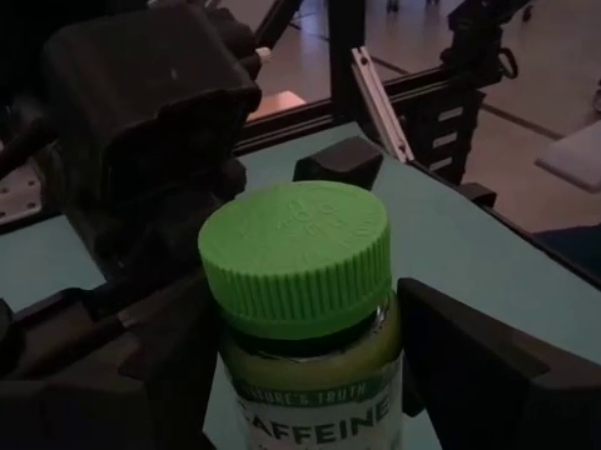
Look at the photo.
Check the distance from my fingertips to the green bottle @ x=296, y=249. 3.5 centimetres
